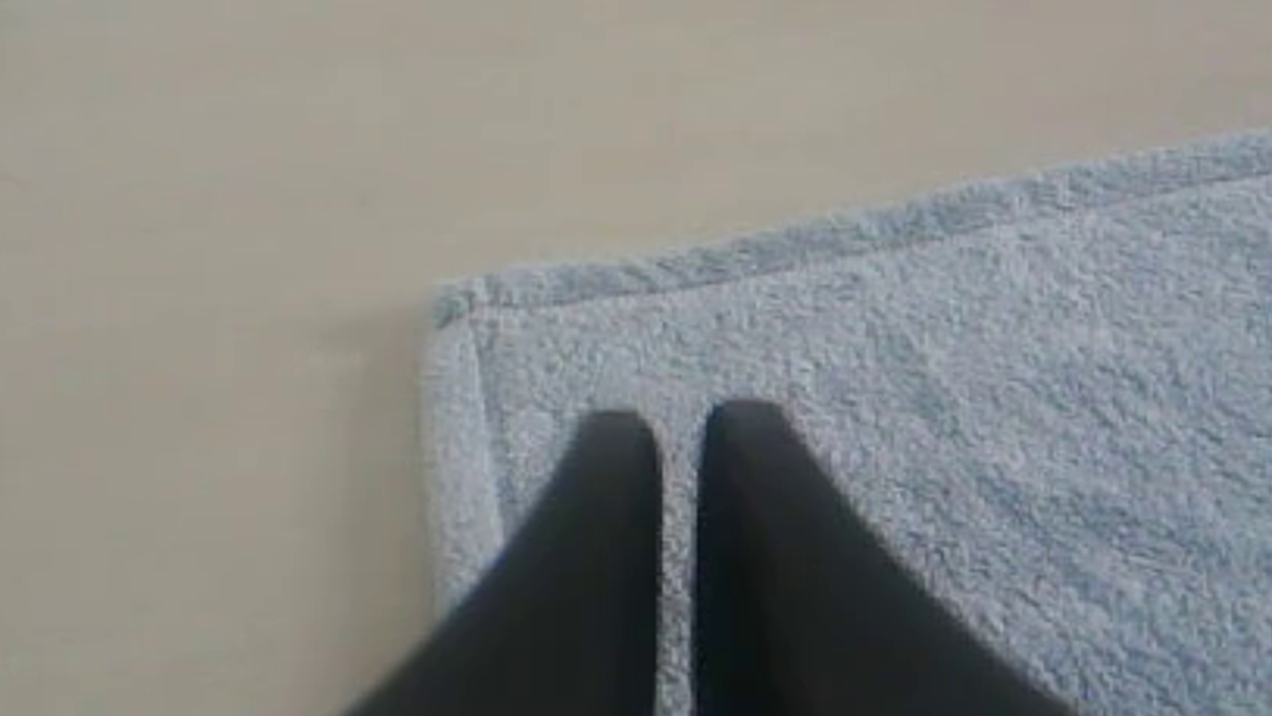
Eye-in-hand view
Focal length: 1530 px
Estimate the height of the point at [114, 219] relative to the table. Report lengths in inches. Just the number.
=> 0.0
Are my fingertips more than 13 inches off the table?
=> Nope
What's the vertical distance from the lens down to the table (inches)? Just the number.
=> 10.9
